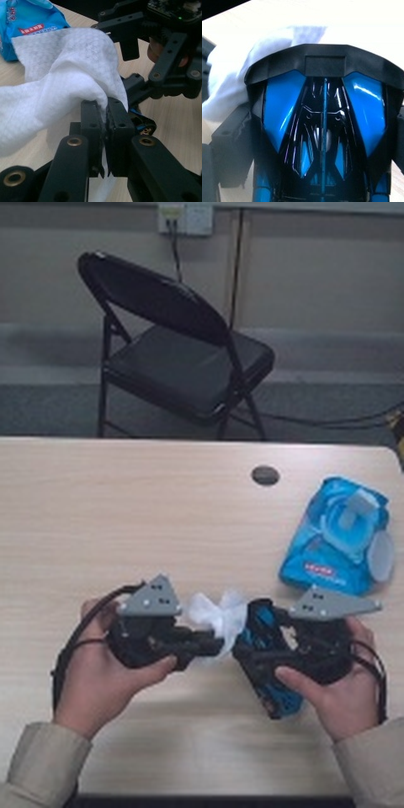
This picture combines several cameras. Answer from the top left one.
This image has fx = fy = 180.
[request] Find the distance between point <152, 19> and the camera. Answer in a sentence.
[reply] Looking through the camera, point <152, 19> is about 160 millimeters away.
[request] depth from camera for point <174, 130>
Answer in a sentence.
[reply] The z-distance from the camera to point <174, 130> is 264 millimeters.
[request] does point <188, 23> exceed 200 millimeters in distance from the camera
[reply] no
